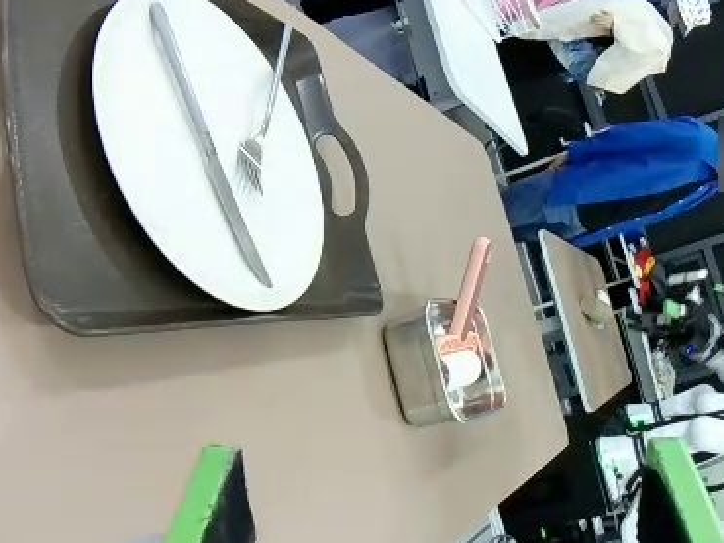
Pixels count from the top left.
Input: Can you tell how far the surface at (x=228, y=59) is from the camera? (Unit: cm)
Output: About 55.9 centimetres.
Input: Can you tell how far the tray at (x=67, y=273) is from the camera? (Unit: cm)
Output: About 37.1 centimetres.
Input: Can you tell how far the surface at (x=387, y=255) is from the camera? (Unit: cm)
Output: About 77.5 centimetres.
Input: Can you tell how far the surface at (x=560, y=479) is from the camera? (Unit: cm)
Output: About 199.8 centimetres.
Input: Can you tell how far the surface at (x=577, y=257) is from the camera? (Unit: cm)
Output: About 264.3 centimetres.
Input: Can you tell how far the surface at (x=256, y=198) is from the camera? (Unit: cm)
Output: About 54.9 centimetres.
